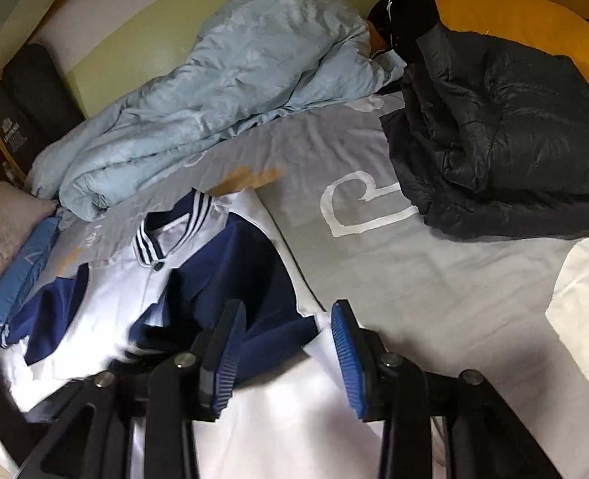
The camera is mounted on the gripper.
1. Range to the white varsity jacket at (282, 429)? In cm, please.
Around 16.1 cm.
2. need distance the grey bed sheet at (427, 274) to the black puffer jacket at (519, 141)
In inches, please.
It's about 5.1 in.
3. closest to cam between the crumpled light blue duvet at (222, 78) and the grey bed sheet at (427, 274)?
It looks like the grey bed sheet is nearer.
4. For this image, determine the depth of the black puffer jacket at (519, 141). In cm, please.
The camera is 14.3 cm from the black puffer jacket at (519, 141).
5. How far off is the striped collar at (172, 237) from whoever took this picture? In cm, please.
The depth is 42.3 cm.
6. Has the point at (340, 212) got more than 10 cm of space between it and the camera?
yes
